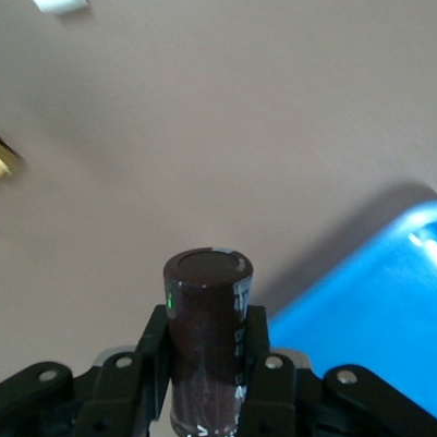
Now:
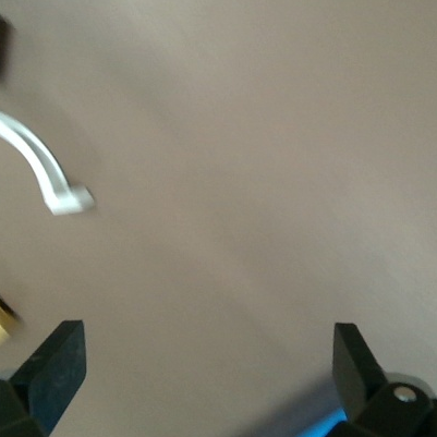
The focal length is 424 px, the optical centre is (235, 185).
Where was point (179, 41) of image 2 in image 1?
out of view
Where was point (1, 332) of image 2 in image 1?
[0, 165]
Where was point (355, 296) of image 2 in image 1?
[394, 98]
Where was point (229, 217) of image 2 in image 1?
[243, 11]
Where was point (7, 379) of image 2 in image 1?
on the gripper
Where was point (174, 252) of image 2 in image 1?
[184, 60]
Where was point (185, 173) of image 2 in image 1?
out of view
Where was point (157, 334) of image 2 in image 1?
[173, 161]
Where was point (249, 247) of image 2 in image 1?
[268, 47]
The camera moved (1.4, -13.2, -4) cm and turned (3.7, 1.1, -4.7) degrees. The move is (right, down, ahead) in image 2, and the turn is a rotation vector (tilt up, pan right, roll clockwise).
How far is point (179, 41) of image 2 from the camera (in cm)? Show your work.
Match in image 1: out of view, so can't triangulate
Estimated depth ≈ 32.7 cm
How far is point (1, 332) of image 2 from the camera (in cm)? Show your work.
Match in image 1: (0, 165)
Lens distortion: small
With the camera's turn undone = (0, 165) rotated by (-3.7, -1.1, 4.7) degrees = (-9, 173)
Parallax in y = 173 - 332 = -159 px
Pixels from centre = 173 - 185 = -12 px
Depth = (focal length · move down - pixels from centre · move ahead) / parallax = (424 · (-13.2) - (-12) · (-4)) / (-159) = (-5596.8 - 48) / (-159) = -5644.8 / (-159) = 35.5 cm
